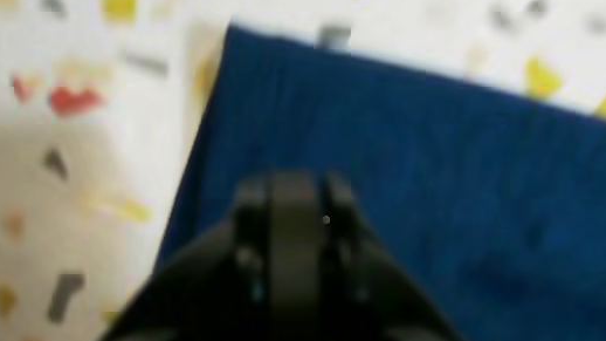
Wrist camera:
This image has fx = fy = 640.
Q: Estimate the camera's range to the spot at pixel (570, 328).
A: 17.5 centimetres
Q: Range to the spot at pixel (582, 15)?
A: 20.3 centimetres
Q: What's the depth to the spot at pixel (388, 182)?
A: 18.6 centimetres
